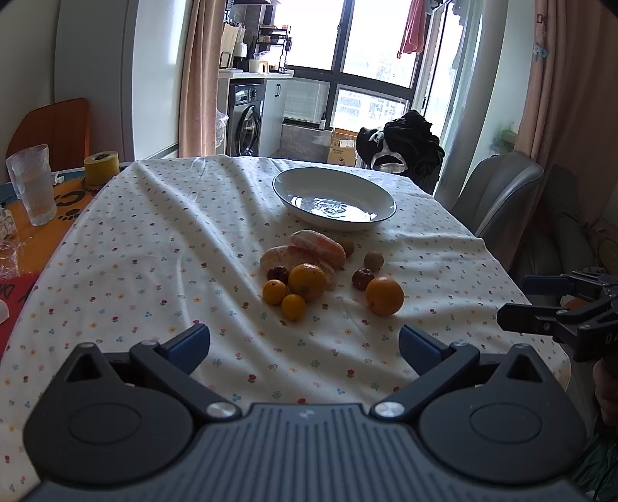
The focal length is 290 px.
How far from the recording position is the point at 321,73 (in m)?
2.465

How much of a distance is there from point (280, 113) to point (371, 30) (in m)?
1.272

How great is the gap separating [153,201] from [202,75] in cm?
102.4

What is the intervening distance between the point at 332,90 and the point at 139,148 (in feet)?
7.446

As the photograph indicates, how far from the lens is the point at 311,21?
2.186m

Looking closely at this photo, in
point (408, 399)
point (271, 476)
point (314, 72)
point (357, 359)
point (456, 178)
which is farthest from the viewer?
point (314, 72)

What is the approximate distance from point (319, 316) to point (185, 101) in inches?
48.94

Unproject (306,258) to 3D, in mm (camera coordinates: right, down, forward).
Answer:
(1, 1, 335)

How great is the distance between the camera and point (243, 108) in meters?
1.735

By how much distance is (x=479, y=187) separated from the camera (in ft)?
3.899

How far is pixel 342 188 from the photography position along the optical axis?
0.525 meters

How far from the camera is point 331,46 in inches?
90.96

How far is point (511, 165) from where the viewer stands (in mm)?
1009

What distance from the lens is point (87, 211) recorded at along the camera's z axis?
1.163 feet

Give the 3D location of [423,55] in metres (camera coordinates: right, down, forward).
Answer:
(1.080, -1.852, 1.981)

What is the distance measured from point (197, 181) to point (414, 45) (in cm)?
204.6

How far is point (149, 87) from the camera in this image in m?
0.843

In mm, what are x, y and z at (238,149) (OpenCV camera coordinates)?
(-460, -742, 1832)

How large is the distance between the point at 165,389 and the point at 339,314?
9.57 inches

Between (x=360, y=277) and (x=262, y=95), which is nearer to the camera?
(x=360, y=277)

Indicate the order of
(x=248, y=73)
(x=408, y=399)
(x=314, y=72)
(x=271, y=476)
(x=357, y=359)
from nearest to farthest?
(x=271, y=476)
(x=408, y=399)
(x=357, y=359)
(x=248, y=73)
(x=314, y=72)

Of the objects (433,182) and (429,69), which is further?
(429,69)

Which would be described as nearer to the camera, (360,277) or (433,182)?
(360,277)
